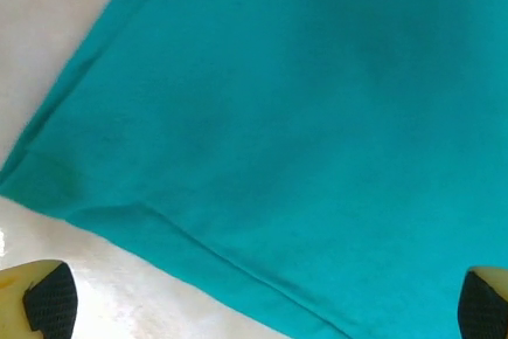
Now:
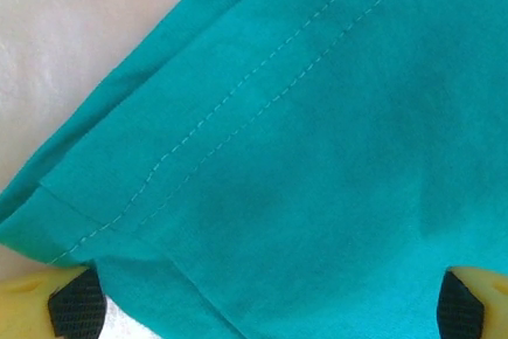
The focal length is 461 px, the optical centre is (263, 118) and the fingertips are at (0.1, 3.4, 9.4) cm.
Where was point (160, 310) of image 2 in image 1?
[139, 239]
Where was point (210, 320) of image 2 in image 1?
[181, 241]
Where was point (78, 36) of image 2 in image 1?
[37, 40]
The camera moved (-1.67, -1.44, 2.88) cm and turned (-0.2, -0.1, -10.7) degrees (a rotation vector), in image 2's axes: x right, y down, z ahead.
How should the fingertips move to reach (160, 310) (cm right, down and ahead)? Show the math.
Match in image 1: (139, 239)
Lens distortion: small
With the camera's turn undone = (139, 239) rotated by (0.2, 0.1, 10.7) degrees = (120, 212)
Disparity in y = 212 − 310 = -98 px
Pixels from centre = 212 − 118 = 94 px
Depth = (focal length × move down − pixels from centre × move ahead) ÷ disparity = (461 × (-1.44) − 94 × 2.88) ÷ (-98) = (-663.84 − 270.72) ÷ (-98) = -934.56 ÷ (-98) = 9.5 cm
Right of the camera = (x − centre x) × depth ÷ focal length = (160 − 263) × 9.5 ÷ 461 = -2.1 cm
Down from the camera = (y − centre y) × depth ÷ focal length = (310 − 118) × 9.5 ÷ 461 = 4.0 cm
Offset = (right, down, depth) − fingertips = (-2.1, 4.0, 9.5) − (0.1, 3.4, 9.4) = (-2.2, 0.6, 0.1) cm
Between the fingers? maybe
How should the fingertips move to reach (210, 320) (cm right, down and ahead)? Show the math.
Match in image 1: (181, 241)
Lens distortion: small
With the camera's turn undone = (181, 241) rotated by (0.2, 0.1, 10.7) degrees = (161, 222)
Disparity in y = 222 − 320 = -98 px
Pixels from centre = 222 − 118 = 104 px
Depth = (focal length × move down − pixels from centre × move ahead) ÷ disparity = (461 × (-1.44) − 104 × 2.88) ÷ (-98) = (-663.84 − 299.52) ÷ (-98) = -963.36 ÷ (-98) = 9.8 cm
Right of the camera = (x − centre x) × depth ÷ focal length = (210 − 263) × 9.8 ÷ 461 = -1.1 cm
Down from the camera = (y − centre y) × depth ÷ focal length = (320 − 118) × 9.8 ÷ 461 = 4.3 cm
Offset = (right, down, depth) − fingertips = (-1.1, 4.3, 9.8) − (0.1, 3.4, 9.4) = (-1.2, 0.9, 0.4) cm
Between the fingers? maybe
